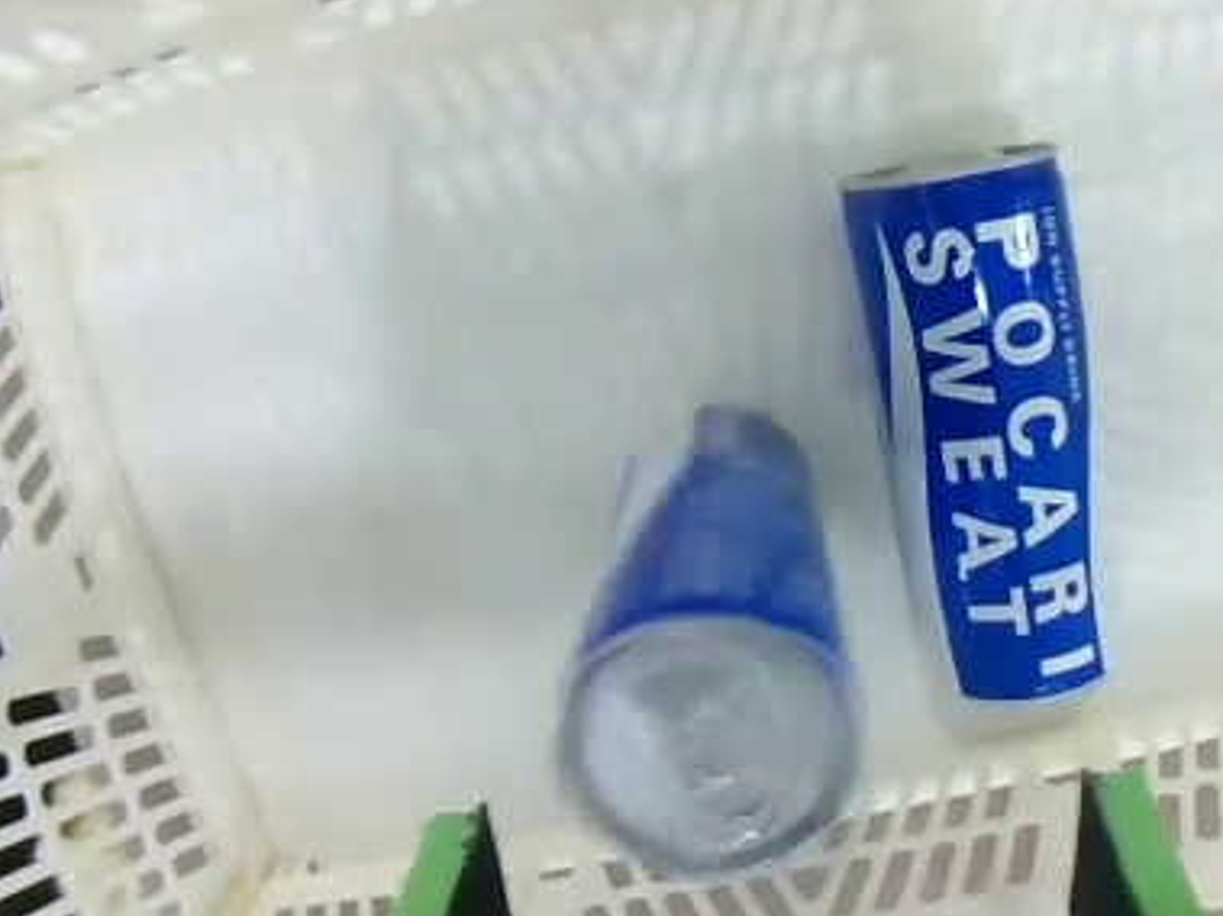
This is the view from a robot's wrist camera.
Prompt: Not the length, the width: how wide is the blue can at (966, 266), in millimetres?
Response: 46 mm

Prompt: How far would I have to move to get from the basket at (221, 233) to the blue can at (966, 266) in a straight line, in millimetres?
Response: 196 mm

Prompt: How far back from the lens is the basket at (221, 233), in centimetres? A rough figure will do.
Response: 29 cm

